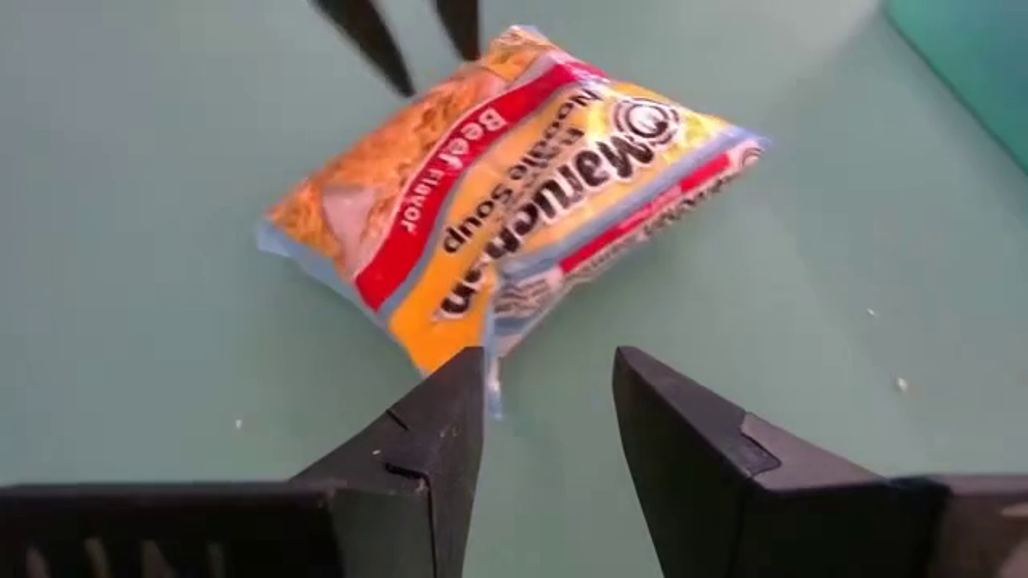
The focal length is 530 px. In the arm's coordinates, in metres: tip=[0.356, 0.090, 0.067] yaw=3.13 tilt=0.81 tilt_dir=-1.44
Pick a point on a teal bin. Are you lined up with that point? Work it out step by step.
Teal bin: at (969, 32)
Going straight down, the gripper lands at: (575, 437)
Offset right in the picture ≈ 0.160 m
Offset up in the picture ≈ 0.148 m
Picture right, in the arm's axes = (cos(yaw), sin(yaw)) = (cos(3.13), sin(3.13)) = (-1.000, 0.012)
Picture up, in the arm's axes = (-sin(yaw), cos(yaw)) = (-0.012, -1.000)
Move = offset right * picture right + offset up * picture up = 0.160 * (-1.000, 0.012) + 0.148 * (-0.012, -1.000) = (-0.162, -0.146) m
Target = tip + move = (0.356, 0.090) + (-0.162, -0.146) = (0.194, -0.056) m
Distance to move = sqrt((-0.162)^2 + (-0.146)^2) = 0.218 m
Lined up (within 0.02 m)? 0.218 >= 0.02, so no
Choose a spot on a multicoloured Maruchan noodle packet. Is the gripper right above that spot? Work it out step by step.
Multicoloured Maruchan noodle packet: at (479, 206)
Going straight down, the gripper lands at: (575, 437)
Offset right in the picture ≈ -0.025 m
Offset up in the picture ≈ 0.063 m
Picture right, in the arm's axes = (cos(yaw), sin(yaw)) = (cos(3.13), sin(3.13)) = (-1.000, 0.012)
Picture up, in the arm's axes = (-sin(yaw), cos(yaw)) = (-0.012, -1.000)
Move = offset right * picture right + offset up * picture up = -0.025 * (-1.000, 0.012) + 0.063 * (-0.012, -1.000) = (0.024, -0.063) m
Target = tip + move = (0.356, 0.090) + (0.024, -0.063) = (0.380, 0.027) m
Distance to move = sqrt(0.024^2 + (-0.063)^2) = 0.067 m
Lined up (within 0.02 m)? 0.067 >= 0.02, so no
